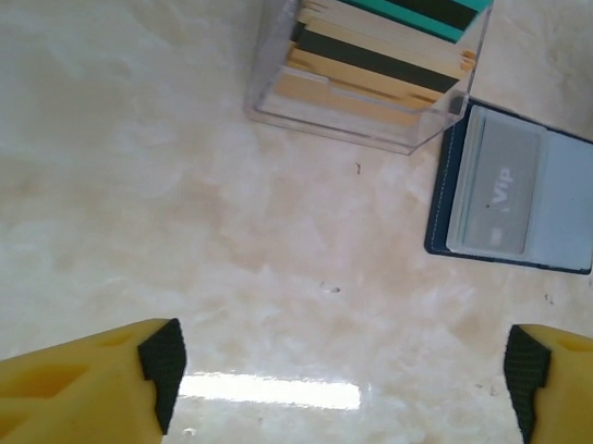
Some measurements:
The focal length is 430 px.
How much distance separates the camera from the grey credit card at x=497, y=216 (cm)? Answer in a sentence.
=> Looking through the camera, the grey credit card at x=497, y=216 is about 28.8 centimetres away.
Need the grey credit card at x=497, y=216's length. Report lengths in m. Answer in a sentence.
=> Based on the photo, the length of the grey credit card at x=497, y=216 is estimated at 0.092 metres.
